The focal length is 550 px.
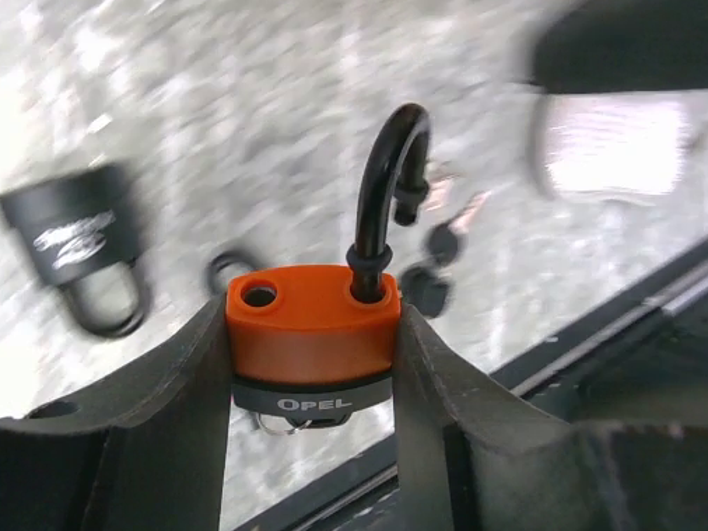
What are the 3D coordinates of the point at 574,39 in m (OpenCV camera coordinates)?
(0.046, -0.047, 0.112)

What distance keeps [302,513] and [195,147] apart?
247 millimetres

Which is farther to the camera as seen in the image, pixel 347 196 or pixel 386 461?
pixel 386 461

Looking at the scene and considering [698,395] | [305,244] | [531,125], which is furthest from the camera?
[698,395]

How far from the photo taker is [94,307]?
0.290m

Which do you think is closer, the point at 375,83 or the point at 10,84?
the point at 10,84

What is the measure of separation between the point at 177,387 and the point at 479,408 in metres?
0.047

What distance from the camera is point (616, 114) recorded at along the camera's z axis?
40.4cm

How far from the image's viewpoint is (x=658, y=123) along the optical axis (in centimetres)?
42.3

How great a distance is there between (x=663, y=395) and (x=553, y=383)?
0.114 metres

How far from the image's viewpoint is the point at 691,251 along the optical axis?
0.498 metres

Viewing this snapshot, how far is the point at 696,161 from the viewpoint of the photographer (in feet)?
1.565

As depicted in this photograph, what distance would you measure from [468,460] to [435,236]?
30.6cm

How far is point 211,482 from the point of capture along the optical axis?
11.3 centimetres

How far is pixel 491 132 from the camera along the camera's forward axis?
1.244ft

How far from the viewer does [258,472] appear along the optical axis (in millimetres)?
349

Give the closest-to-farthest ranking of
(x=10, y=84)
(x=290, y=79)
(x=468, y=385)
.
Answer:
(x=468, y=385) → (x=10, y=84) → (x=290, y=79)

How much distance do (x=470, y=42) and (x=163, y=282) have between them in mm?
248

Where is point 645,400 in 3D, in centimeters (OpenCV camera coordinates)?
(25.0, 11.5, 47.4)

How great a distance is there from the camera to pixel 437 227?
37.0 centimetres

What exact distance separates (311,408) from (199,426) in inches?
1.51

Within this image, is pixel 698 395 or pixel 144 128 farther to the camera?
pixel 698 395

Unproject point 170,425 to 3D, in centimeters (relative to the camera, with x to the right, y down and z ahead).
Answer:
(-2.8, 2.4, 8.4)
